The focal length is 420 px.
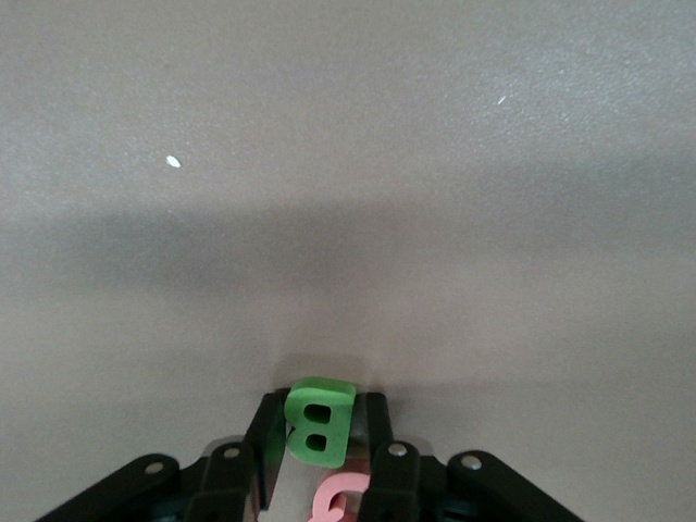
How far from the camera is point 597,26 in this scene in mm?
125

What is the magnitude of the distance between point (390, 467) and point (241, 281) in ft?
0.261

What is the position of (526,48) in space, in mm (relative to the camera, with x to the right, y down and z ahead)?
(54, -66, 128)

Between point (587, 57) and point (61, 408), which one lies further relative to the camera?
point (61, 408)

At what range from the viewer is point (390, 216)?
5.56 inches

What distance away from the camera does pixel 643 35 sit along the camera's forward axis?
0.125 meters

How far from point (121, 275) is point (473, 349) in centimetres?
13.0

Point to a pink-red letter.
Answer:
(338, 502)

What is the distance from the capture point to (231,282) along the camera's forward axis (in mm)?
151

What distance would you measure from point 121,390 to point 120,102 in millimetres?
108

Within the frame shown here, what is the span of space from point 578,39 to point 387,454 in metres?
0.134

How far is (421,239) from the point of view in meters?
0.142

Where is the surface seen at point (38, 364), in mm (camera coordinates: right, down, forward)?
(-123, 40, 164)

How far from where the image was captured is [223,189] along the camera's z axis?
144 mm

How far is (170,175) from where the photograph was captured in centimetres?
14.5

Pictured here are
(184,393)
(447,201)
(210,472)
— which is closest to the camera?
(210,472)

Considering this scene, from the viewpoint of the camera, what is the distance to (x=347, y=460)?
0.159 meters

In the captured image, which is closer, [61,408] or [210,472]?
[210,472]
